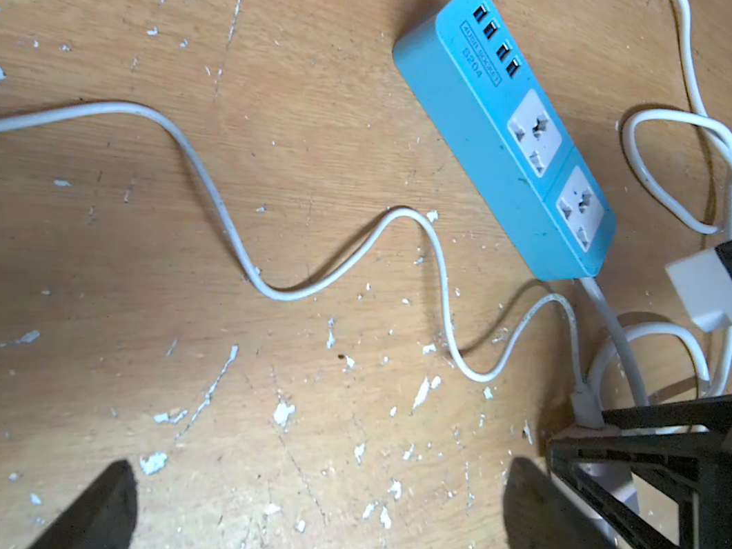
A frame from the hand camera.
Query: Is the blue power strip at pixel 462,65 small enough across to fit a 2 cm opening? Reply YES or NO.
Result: NO
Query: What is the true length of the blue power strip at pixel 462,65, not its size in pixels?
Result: Looks like 15.5 cm.
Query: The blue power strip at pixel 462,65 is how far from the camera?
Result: It's roughly 22.1 cm from the lens.
